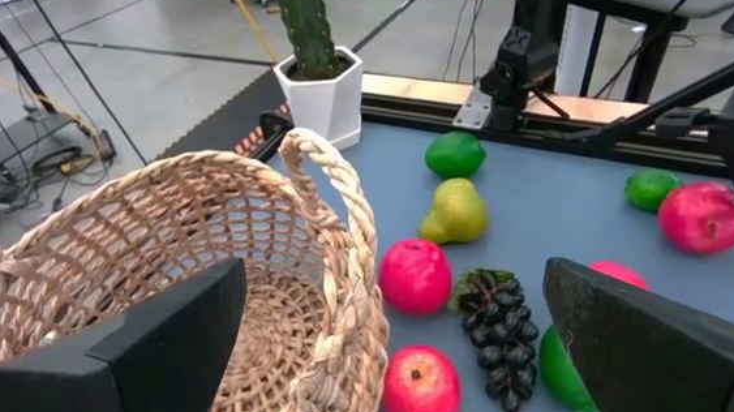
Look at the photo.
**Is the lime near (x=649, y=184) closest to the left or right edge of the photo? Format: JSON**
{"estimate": "right"}

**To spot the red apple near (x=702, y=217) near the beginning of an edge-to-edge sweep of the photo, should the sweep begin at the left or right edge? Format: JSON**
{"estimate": "right"}

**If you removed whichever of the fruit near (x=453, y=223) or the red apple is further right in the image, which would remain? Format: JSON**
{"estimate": "the fruit"}

